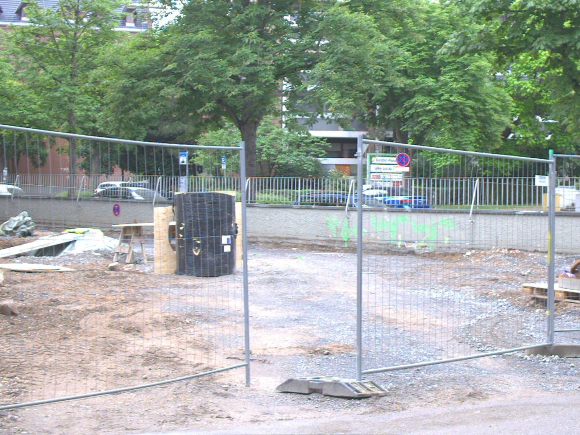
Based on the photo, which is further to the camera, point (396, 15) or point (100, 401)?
point (396, 15)

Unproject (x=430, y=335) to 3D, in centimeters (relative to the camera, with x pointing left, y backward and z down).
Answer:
(-161, -1425, 134)

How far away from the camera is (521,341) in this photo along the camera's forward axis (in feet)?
44.7

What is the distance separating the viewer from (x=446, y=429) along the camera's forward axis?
27.8 feet

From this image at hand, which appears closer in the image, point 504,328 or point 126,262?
point 504,328

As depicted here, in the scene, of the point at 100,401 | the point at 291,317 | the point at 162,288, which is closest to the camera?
the point at 100,401

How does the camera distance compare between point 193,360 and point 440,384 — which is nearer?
point 440,384

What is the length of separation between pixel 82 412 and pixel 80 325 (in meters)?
5.24

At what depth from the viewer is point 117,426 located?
328 inches

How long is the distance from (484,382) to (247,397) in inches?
84.6

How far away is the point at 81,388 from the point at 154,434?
186 centimetres

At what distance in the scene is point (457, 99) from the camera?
54.2 metres

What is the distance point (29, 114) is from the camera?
45487mm

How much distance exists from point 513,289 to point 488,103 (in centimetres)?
3635

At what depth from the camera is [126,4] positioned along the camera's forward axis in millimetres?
48121

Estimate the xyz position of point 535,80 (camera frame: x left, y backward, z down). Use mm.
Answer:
(-12766, -64461, -7096)

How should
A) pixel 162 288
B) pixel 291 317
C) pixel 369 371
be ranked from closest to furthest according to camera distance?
pixel 369 371 → pixel 291 317 → pixel 162 288

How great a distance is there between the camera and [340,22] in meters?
37.0

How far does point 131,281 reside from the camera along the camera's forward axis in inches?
818

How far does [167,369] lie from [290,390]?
1519 millimetres

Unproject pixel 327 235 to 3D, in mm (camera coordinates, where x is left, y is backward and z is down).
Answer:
(-979, -32525, 457)

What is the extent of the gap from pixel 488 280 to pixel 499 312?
4354mm

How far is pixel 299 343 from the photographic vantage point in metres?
13.5
